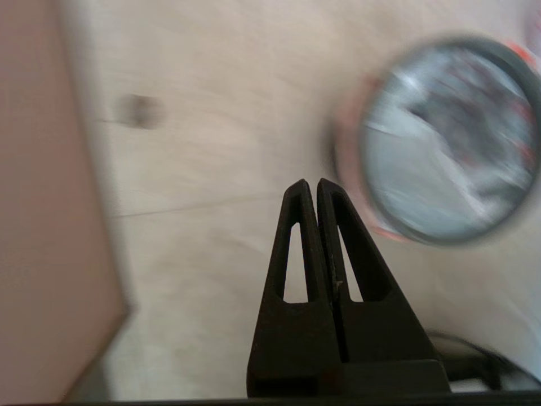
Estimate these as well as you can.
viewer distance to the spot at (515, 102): 446 millimeters
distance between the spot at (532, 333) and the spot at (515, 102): 632 millimeters
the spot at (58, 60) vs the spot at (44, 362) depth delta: 143 millimeters
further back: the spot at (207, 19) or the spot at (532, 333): The spot at (532, 333)
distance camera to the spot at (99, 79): 657 millimeters
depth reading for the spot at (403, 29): 694 millimeters
